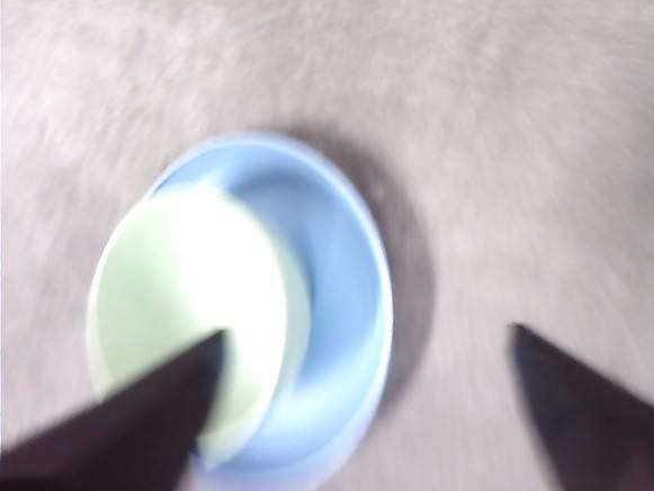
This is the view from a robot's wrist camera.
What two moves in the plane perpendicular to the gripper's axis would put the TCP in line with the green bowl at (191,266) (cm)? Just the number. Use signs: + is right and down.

-10.3, +6.0

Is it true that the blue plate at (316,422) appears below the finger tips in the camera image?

yes

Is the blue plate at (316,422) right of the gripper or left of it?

left

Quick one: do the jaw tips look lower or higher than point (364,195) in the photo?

lower

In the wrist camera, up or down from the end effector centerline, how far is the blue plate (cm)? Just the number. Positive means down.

+12.4

